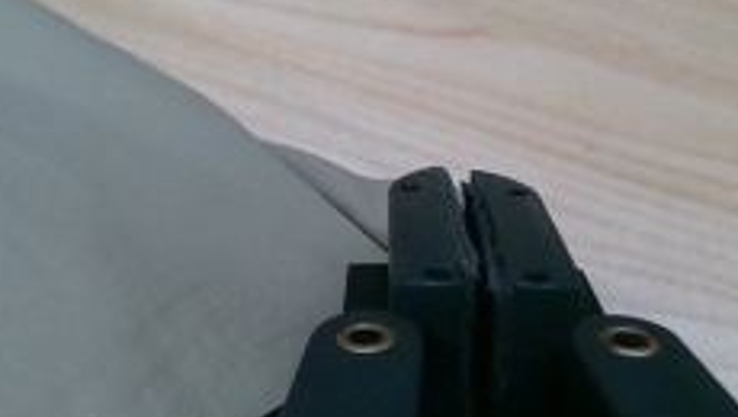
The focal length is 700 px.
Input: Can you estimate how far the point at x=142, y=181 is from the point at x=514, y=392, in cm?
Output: 9.9 cm
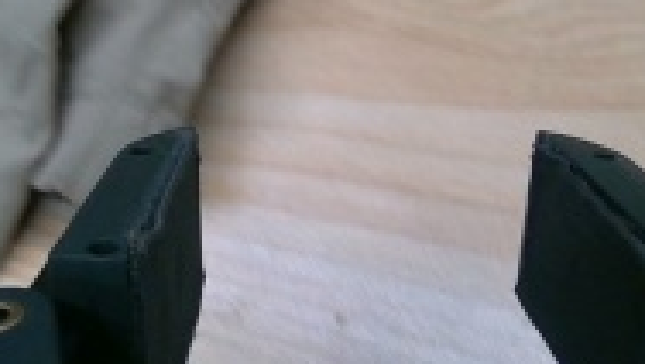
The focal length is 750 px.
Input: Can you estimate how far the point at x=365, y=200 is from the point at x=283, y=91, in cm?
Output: 3.5 cm
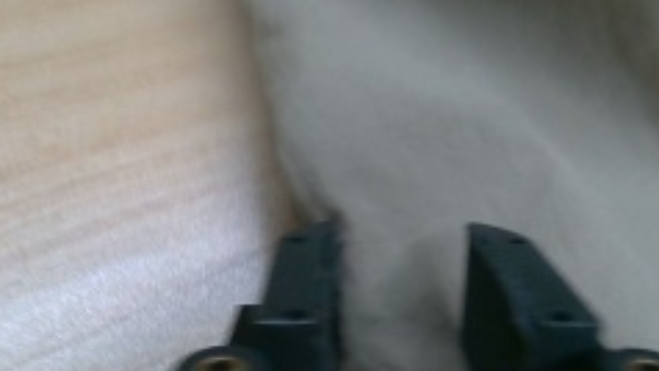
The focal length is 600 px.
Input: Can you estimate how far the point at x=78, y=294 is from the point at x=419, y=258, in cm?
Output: 6.3 cm
